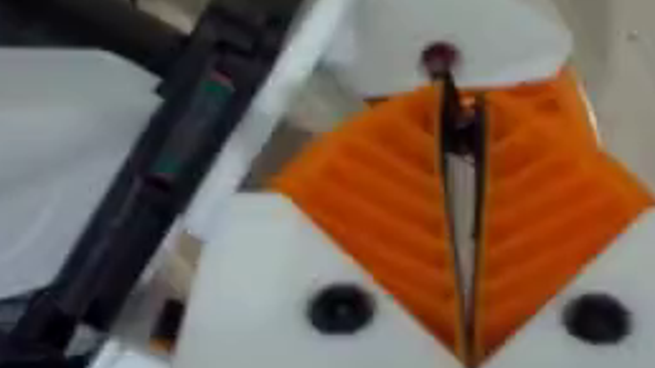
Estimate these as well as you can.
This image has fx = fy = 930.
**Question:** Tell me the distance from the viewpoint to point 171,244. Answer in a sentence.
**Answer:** Point 171,244 sits about 239 mm away.

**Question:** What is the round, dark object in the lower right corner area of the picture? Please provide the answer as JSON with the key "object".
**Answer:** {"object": "black screw head"}

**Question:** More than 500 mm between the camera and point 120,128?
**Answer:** nope

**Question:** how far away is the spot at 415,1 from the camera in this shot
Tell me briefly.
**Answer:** About 208 mm from the camera.

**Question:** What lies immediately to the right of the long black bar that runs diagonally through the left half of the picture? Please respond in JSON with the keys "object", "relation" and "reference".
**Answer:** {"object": "white diagonal strip", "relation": "next to", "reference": "long black bar"}

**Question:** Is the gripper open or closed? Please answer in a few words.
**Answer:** Nearly closed

